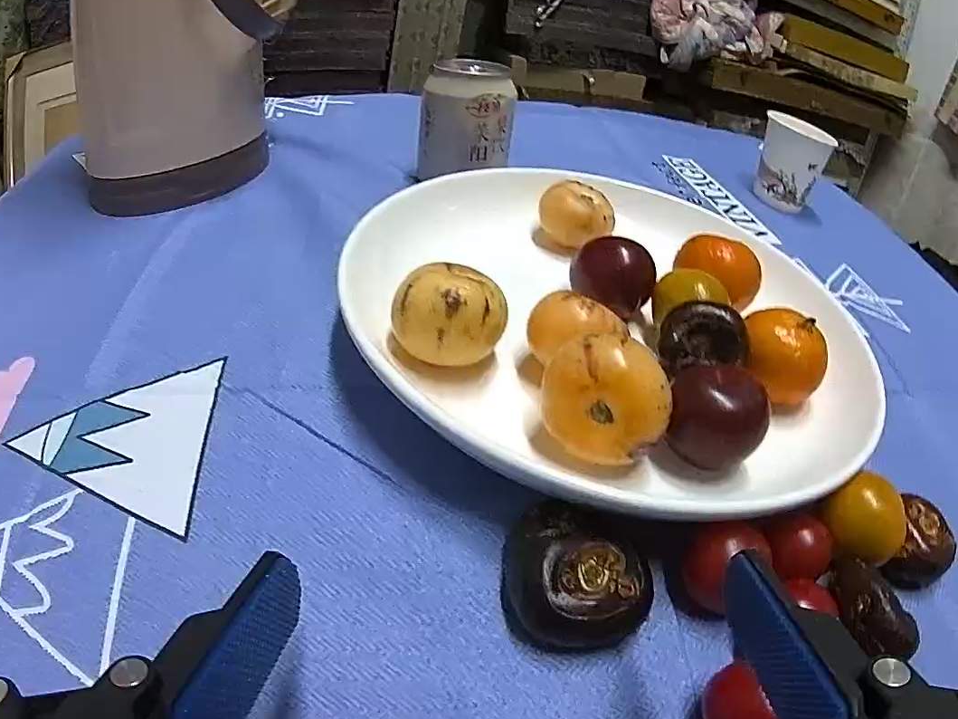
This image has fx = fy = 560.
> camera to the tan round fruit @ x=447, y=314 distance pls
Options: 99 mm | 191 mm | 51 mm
191 mm
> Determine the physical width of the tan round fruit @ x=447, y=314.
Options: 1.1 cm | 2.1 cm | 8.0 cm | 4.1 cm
4.1 cm
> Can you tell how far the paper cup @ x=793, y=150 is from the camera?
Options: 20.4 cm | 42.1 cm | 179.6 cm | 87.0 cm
42.1 cm
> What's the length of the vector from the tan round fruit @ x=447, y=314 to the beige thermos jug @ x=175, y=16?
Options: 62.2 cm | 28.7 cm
28.7 cm
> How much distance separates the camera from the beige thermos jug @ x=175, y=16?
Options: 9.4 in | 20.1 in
9.4 in
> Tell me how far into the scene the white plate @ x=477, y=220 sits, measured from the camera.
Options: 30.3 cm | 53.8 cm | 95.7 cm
30.3 cm
